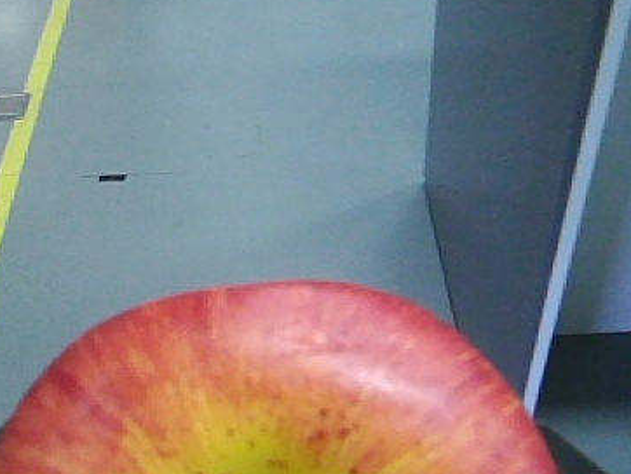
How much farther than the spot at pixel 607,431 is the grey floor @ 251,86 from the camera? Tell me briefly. Something like 80.2 cm.
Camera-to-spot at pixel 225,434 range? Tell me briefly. Around 8.8 cm.
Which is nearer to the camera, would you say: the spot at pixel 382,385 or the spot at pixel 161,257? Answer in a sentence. The nearer one is the spot at pixel 382,385.
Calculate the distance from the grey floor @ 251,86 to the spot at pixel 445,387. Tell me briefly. Roughly 222.6 cm.
